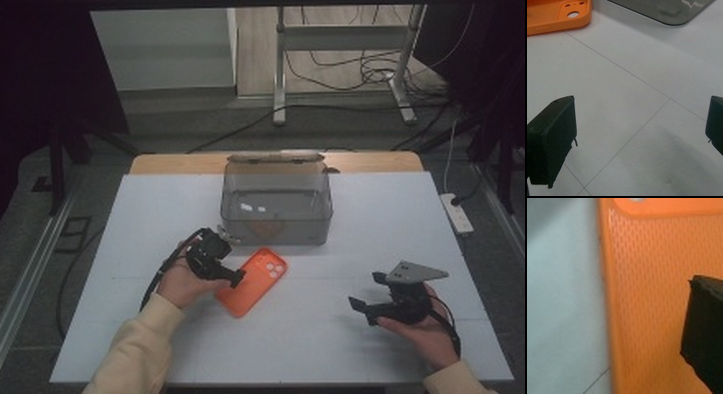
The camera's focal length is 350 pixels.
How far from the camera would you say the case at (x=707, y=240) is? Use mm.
137 millimetres
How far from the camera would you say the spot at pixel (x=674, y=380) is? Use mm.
123 millimetres
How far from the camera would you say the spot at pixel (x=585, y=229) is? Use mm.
134 millimetres
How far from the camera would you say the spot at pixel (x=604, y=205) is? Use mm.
131 millimetres
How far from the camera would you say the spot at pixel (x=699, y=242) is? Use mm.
137 millimetres
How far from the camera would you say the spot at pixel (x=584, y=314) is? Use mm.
125 millimetres
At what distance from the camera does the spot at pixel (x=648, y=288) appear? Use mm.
129 millimetres
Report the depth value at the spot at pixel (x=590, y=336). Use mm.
124 millimetres
